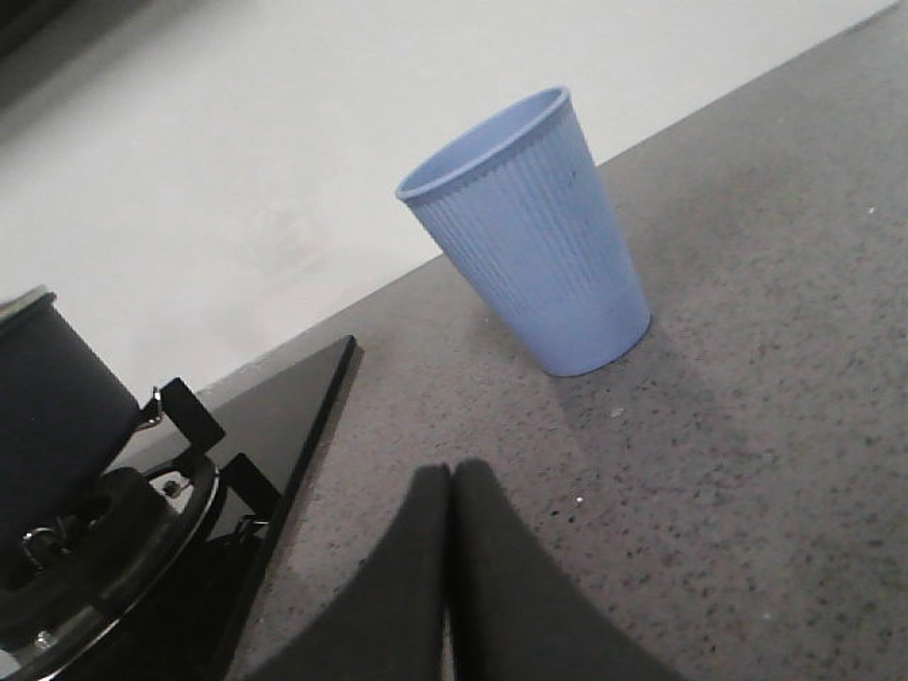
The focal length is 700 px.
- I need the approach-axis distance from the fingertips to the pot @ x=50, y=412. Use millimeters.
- 203 mm
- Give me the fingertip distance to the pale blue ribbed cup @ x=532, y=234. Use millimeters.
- 167 mm
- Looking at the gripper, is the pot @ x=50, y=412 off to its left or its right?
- Left
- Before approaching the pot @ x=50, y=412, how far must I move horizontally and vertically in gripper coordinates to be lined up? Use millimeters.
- Left by 197 mm, down by 88 mm
